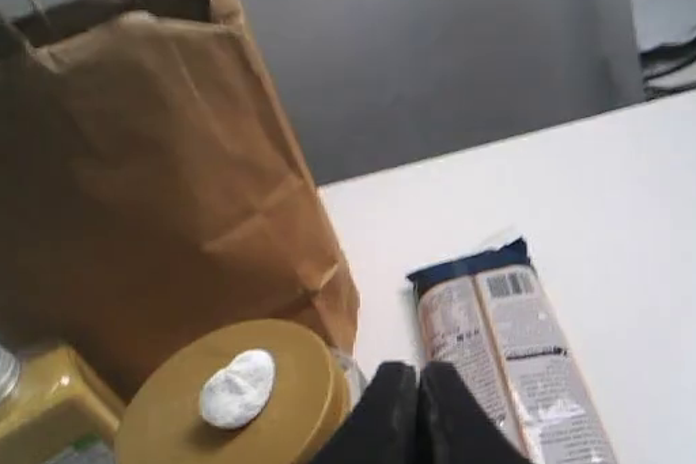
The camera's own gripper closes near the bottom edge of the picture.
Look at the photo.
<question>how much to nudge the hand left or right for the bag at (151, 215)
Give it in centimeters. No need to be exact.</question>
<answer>Just about 14 centimeters to the left.</answer>
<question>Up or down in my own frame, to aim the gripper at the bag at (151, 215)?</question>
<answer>Move the gripper down.</answer>
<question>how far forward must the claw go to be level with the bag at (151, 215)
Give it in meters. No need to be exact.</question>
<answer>Approx. 0.27 meters.</answer>
